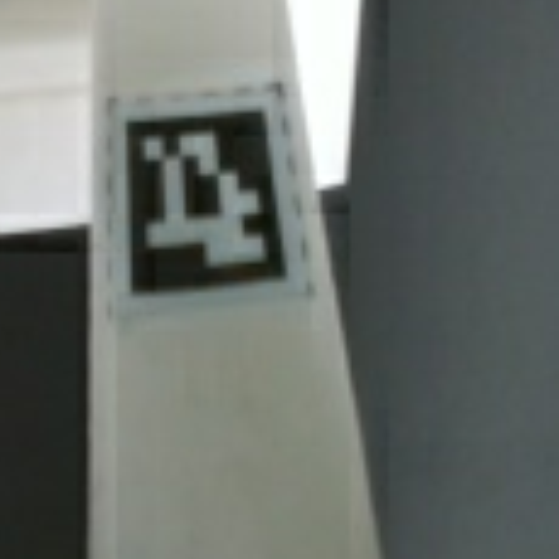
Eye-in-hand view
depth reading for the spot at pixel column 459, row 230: 0.249 meters
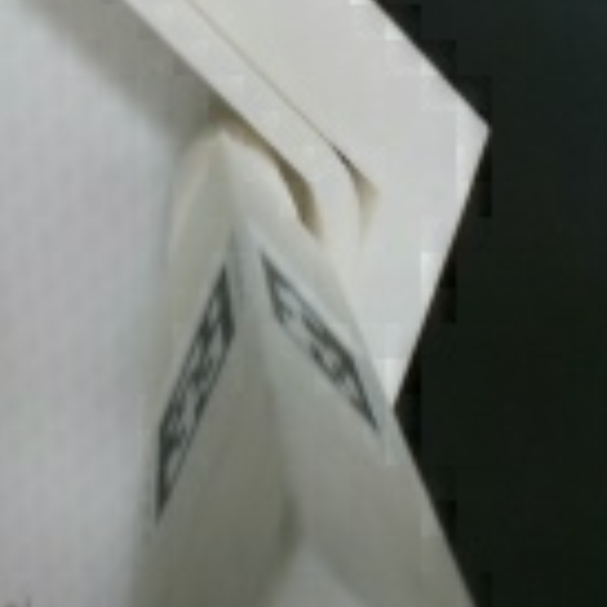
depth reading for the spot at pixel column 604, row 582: 0.242 meters
